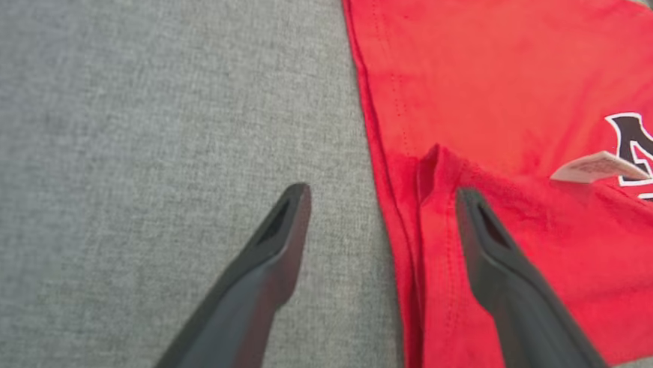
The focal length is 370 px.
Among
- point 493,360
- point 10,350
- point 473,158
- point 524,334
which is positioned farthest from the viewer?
point 473,158

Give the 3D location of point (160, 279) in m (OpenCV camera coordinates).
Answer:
(-0.054, 0.031, 0.127)

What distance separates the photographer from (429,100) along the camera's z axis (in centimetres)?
16.7

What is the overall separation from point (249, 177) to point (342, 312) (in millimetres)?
61

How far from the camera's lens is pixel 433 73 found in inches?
6.88

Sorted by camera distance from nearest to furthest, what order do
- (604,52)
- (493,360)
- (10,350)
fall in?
(10,350) < (493,360) < (604,52)

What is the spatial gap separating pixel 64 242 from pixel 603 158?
20.7 cm

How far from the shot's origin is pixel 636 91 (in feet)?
0.677

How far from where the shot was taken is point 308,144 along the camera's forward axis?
151mm

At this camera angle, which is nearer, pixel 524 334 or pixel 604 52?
pixel 524 334

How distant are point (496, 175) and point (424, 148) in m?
0.033

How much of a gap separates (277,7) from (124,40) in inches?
2.56

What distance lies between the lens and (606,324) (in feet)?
0.499

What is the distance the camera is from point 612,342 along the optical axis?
151 millimetres

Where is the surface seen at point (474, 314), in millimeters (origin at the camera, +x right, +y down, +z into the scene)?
(56, 50, 136)

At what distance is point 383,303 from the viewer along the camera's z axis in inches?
5.48

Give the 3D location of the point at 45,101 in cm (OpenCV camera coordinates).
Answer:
(-9.8, -2.9, 13.6)

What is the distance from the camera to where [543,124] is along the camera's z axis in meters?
0.178

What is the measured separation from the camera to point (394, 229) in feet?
0.472

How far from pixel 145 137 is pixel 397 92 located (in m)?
0.103

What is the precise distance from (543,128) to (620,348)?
110 millimetres

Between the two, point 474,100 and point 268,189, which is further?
point 474,100

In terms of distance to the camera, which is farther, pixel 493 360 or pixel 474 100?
pixel 474 100
